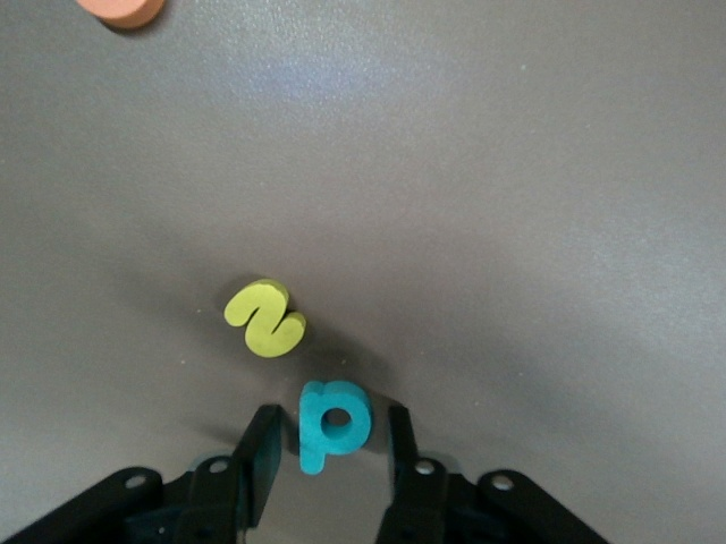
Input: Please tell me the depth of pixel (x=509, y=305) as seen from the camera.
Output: Roughly 14.9 centimeters.
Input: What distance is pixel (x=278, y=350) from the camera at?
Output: Roughly 14.3 centimeters.
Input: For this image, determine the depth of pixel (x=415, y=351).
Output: Roughly 15.2 centimeters.
